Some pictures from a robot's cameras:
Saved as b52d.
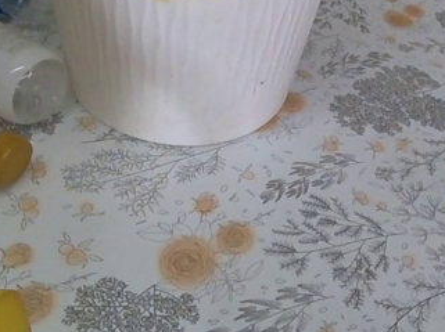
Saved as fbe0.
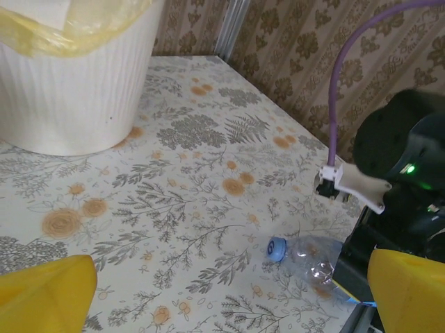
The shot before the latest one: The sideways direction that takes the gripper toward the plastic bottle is left.
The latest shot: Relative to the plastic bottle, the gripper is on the left.
